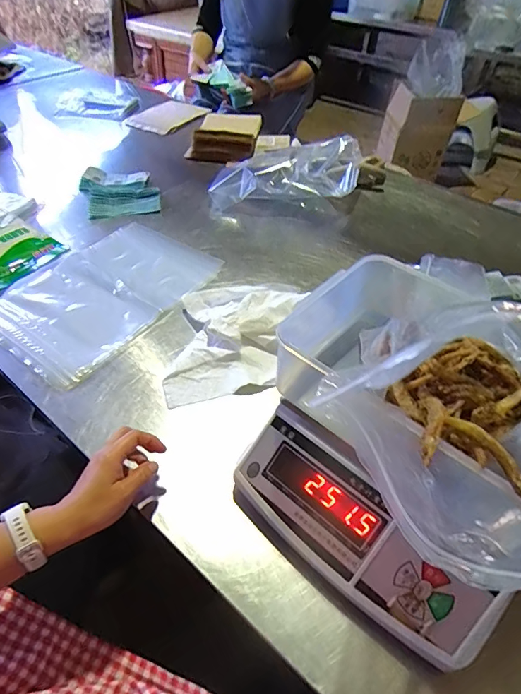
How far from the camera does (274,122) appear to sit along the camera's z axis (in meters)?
1.759

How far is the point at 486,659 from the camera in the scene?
15.51 inches

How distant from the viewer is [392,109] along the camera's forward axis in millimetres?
2110

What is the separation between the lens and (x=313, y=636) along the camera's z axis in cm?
39.5

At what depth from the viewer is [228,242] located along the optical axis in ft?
2.770

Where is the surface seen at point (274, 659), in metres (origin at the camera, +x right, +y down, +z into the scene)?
(0.027, 0.617, 0.822)

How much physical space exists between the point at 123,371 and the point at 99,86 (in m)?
1.328

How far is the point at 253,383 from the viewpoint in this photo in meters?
0.597

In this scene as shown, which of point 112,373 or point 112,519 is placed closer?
point 112,519

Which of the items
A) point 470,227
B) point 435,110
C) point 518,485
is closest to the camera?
point 518,485

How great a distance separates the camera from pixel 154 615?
0.862 meters

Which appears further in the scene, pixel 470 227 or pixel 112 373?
pixel 470 227

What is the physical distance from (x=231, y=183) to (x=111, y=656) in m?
0.878

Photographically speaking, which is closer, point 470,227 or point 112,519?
point 112,519

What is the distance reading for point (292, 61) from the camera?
1.644m

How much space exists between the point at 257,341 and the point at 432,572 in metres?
0.374

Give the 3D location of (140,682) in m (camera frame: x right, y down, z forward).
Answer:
(-0.128, 0.357, 0.435)

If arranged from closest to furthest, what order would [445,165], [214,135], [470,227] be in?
[470,227]
[214,135]
[445,165]

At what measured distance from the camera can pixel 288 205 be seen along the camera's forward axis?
94.6 cm

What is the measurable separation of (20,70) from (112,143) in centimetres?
40.1

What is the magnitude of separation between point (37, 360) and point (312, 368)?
1.343ft

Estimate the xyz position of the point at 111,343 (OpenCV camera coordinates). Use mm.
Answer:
(-228, -5, 630)

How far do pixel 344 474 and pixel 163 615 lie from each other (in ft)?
2.237
